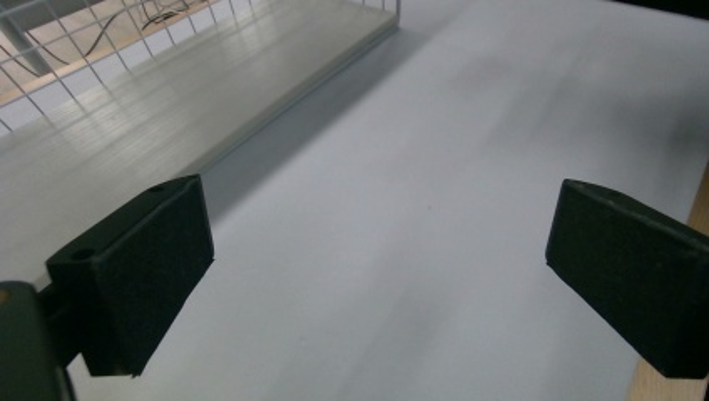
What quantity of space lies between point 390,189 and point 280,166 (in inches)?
3.21

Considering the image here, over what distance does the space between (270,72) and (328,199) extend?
0.14 m

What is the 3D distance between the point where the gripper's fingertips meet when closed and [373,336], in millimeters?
97

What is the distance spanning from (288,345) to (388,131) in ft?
0.55

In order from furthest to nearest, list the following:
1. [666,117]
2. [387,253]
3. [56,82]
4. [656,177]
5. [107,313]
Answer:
1. [56,82]
2. [666,117]
3. [656,177]
4. [387,253]
5. [107,313]

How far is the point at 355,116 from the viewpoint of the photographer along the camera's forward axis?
11.42 inches

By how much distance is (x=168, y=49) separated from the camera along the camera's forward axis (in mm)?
348

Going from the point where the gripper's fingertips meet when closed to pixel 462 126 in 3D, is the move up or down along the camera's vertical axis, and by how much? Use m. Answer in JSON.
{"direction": "up", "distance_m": 0.059}

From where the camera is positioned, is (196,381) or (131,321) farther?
(196,381)

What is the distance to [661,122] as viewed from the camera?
0.27 m

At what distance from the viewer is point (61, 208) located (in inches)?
8.98

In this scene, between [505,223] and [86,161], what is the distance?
28.7 centimetres

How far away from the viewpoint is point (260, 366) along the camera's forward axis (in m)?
0.18

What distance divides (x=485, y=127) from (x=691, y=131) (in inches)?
5.80

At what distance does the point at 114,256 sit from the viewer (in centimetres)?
6.1

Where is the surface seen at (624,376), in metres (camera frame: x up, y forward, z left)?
(-0.081, 0.165, -0.124)

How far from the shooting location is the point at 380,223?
0.738 ft

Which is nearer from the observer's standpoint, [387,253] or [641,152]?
[387,253]

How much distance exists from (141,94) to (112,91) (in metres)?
0.03

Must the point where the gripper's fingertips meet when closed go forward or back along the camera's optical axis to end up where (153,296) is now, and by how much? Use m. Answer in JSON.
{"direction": "back", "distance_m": 0.041}

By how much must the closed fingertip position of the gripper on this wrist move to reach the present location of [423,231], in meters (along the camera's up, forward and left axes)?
(-0.017, 0.107, -0.032)

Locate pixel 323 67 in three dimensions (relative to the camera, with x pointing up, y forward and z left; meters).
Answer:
(0.114, 0.310, 0.027)

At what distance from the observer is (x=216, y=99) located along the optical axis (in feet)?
0.96

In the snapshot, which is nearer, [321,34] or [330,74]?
[330,74]

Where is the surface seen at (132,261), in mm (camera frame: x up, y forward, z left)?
(-11, 66, 40)

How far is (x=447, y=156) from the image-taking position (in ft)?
0.85

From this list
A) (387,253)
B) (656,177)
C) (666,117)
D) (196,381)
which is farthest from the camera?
(666,117)
